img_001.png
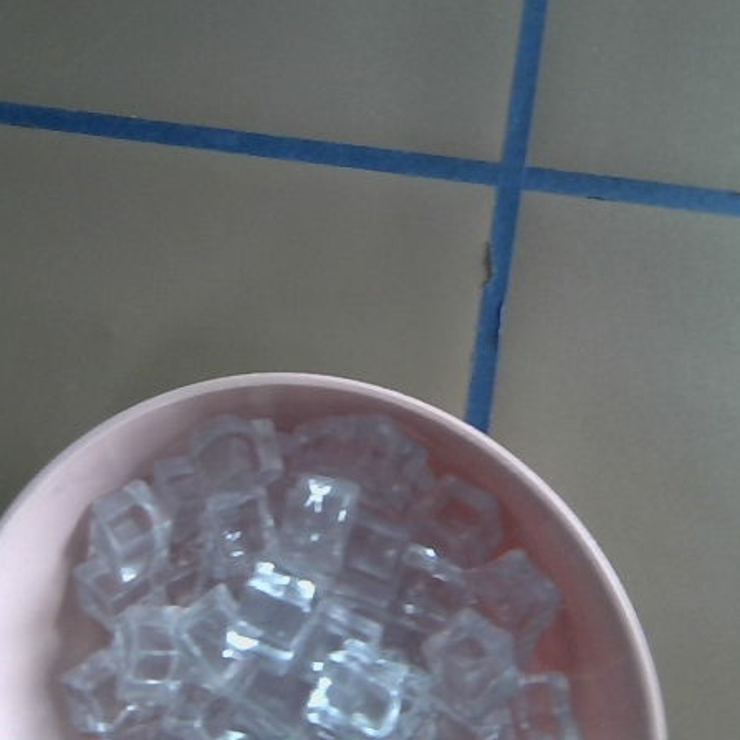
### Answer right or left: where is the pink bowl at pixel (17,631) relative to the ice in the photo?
left

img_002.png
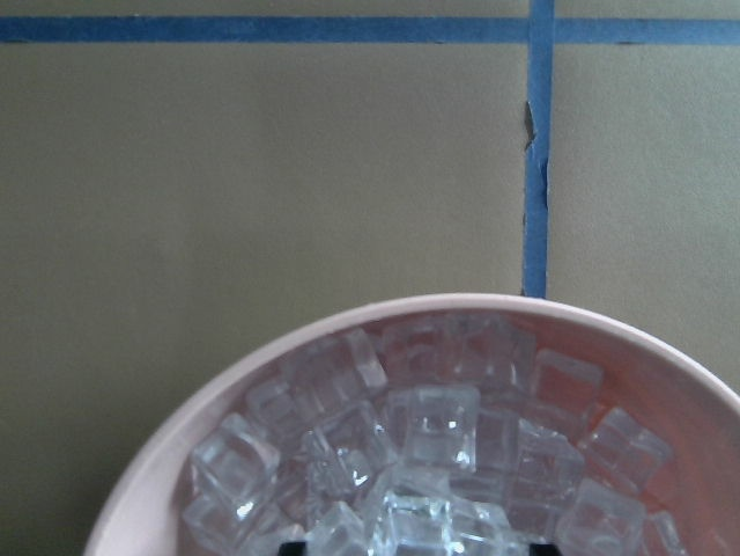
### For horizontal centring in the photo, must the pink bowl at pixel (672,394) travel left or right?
left

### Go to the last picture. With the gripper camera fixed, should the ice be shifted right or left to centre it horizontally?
left

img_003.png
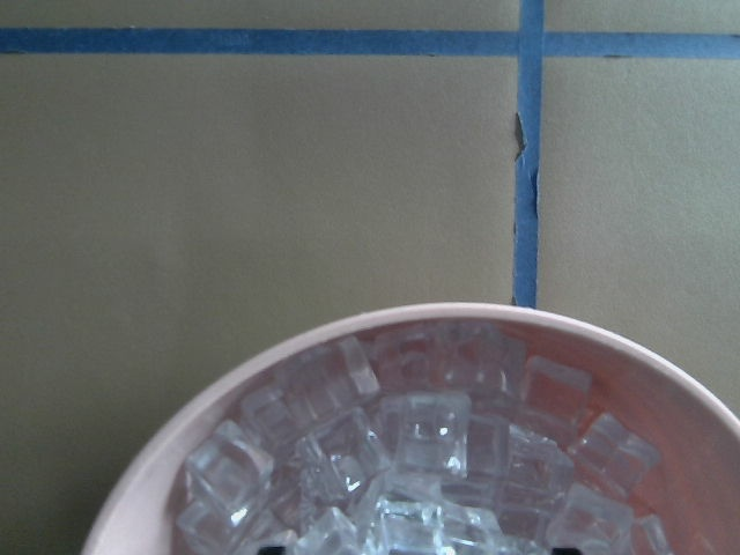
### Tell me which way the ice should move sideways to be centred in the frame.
left

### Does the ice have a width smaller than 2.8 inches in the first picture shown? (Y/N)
Y

